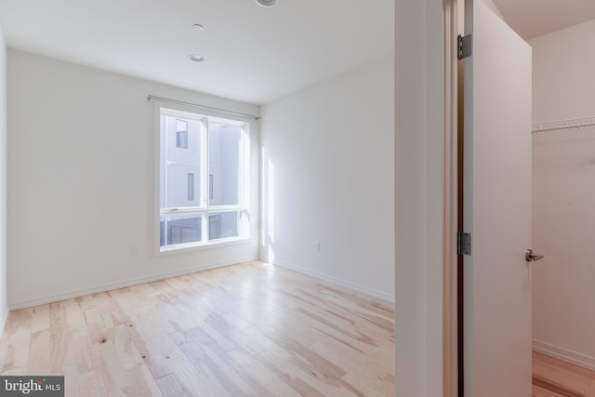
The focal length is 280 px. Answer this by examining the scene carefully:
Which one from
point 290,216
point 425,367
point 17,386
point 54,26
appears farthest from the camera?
point 290,216

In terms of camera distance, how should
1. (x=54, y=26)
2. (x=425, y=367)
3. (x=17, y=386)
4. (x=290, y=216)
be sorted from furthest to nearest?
1. (x=290, y=216)
2. (x=54, y=26)
3. (x=17, y=386)
4. (x=425, y=367)

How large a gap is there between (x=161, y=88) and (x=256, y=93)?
1.30 meters

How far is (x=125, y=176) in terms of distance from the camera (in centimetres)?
361

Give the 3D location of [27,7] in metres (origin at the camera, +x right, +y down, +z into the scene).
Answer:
(-2.12, -1.50, 2.22)

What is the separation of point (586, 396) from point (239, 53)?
12.6 ft

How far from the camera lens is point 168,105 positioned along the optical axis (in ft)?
12.8

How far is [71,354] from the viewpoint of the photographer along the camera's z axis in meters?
2.13

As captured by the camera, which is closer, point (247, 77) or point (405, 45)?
point (405, 45)

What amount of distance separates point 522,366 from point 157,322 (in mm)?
2806

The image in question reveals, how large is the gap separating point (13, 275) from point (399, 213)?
3.85 m

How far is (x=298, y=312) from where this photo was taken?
2867mm

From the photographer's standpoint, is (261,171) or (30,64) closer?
(30,64)

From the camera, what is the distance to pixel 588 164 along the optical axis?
6.81ft

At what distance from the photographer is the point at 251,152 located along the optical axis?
4.85m

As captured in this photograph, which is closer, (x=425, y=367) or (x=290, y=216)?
(x=425, y=367)

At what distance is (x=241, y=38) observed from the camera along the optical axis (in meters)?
2.67

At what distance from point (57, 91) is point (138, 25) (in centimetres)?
148

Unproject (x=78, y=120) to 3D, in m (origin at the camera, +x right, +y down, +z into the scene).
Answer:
(-2.52, -0.90, 3.26)

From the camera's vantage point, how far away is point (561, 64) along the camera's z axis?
7.16 ft

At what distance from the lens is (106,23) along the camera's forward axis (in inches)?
95.5

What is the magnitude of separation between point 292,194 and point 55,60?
3.21m

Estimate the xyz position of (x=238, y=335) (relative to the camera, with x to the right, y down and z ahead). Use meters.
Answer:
(-0.51, 1.18, 2.45)
